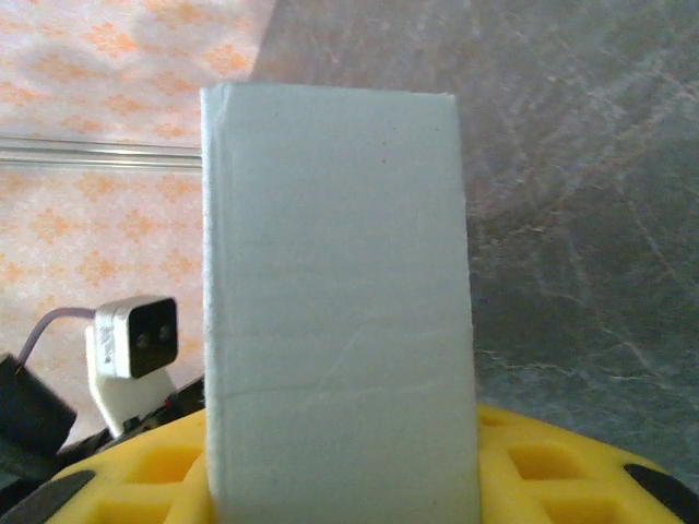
Operator: I'd like the distance from the camera to pixel x=283, y=185.
[A] 10.4 inches
[B] 2.5 inches
[C] 1.2 inches
[D] 5.1 inches
Robot: [B] 2.5 inches
Operator: If I'm looking through this camera, how far away is pixel x=414, y=403?
[A] 1.8 inches
[B] 2.5 inches
Robot: [B] 2.5 inches
Operator: What's the range from the camera to pixel x=494, y=40?
[A] 21.0 inches
[B] 6.6 inches
[C] 9.7 inches
[D] 14.2 inches
Robot: [B] 6.6 inches
Operator: Is pixel x=308, y=323 more in the foreground than pixel x=164, y=278?
[A] Yes
[B] No
Robot: [A] Yes
Operator: Checking: how far is pixel x=68, y=464 from my camera right now?
[A] 5.7 inches
[B] 10.2 inches
Robot: [B] 10.2 inches
Operator: What's the camera's distance to pixel x=238, y=177?
[A] 2.4 inches
[B] 0.8 inches
[C] 1.4 inches
Robot: [A] 2.4 inches
